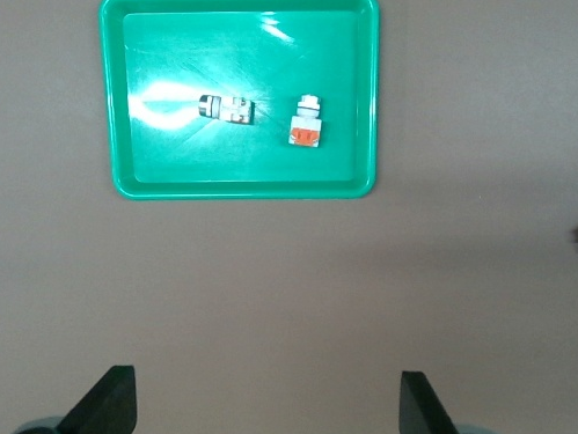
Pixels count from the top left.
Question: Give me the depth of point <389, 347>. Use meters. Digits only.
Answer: 0.638

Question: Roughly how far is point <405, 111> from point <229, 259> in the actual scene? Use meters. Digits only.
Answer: 0.306

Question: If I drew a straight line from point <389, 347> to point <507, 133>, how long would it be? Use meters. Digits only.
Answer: 0.334

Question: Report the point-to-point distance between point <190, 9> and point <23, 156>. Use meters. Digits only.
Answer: 0.292

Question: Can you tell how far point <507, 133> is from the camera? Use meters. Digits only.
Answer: 0.584

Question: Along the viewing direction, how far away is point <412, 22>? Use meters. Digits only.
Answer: 0.561

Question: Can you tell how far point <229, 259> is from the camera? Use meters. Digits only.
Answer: 0.618

